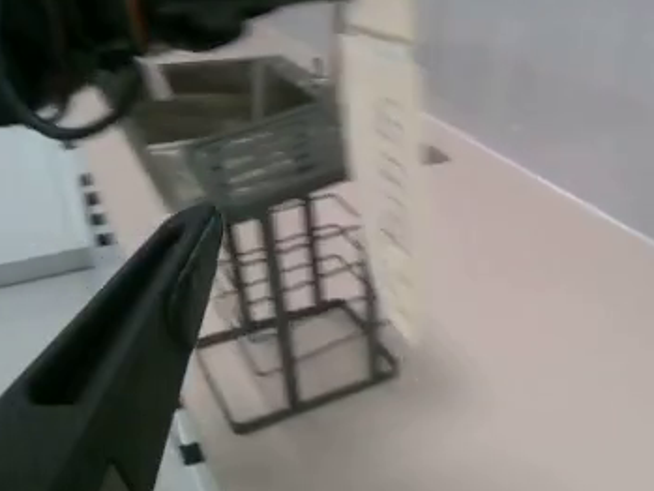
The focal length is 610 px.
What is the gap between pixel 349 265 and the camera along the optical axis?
26.10 inches

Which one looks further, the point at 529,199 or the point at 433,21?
the point at 433,21

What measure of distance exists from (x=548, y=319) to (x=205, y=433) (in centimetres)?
32.6

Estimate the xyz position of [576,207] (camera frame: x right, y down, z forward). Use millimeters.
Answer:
(320, -49, 754)

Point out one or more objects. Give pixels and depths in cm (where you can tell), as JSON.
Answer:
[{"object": "knife", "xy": [386, 122], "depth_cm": 21.5}, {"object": "wire rack", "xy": [278, 255]}]

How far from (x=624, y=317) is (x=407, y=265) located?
1.433ft

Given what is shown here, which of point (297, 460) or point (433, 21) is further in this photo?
point (433, 21)

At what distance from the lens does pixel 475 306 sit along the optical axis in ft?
1.956

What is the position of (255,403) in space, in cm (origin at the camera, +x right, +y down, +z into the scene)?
(-5.6, 12.7, 50.5)

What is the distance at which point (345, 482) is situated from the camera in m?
0.439

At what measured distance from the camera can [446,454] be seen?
0.452m

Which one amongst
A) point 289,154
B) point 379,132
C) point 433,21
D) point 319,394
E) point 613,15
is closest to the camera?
point 379,132

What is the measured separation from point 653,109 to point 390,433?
1.762 feet

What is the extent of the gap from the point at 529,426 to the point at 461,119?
0.680 metres

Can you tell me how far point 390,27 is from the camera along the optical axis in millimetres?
205

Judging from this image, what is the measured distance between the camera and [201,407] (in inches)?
19.99

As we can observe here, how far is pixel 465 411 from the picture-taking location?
0.485 metres

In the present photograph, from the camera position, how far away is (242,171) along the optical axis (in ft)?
1.326
